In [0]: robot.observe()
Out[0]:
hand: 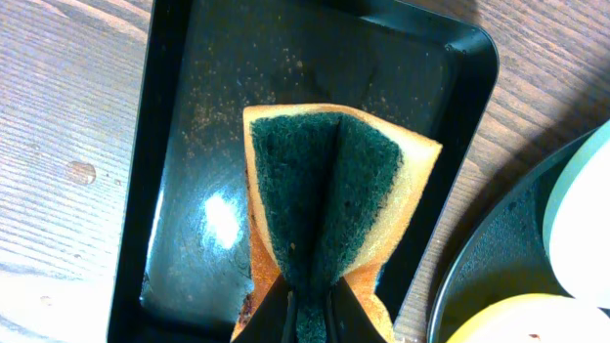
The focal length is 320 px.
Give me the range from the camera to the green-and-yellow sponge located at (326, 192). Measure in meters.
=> 0.086 meters.
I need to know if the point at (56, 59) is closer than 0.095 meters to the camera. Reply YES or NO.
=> NO.
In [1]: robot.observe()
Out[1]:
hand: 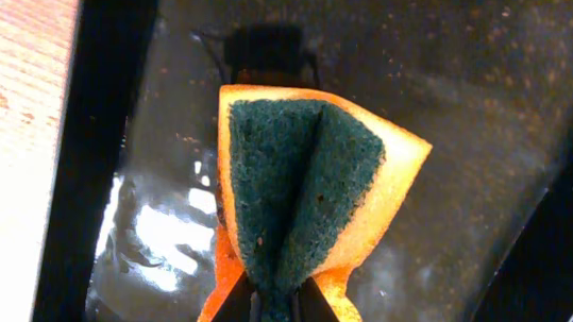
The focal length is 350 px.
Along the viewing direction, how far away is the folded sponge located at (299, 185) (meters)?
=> 0.089 meters.
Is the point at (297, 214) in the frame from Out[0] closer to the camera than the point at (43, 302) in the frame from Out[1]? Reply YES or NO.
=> YES.
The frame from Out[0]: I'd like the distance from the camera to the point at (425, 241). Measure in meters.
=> 0.204 meters.
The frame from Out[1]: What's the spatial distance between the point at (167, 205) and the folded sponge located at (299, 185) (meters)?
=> 0.080 meters.
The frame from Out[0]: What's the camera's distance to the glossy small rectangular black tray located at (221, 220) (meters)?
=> 0.232 meters.
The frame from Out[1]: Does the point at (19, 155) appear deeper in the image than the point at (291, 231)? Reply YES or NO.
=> YES.
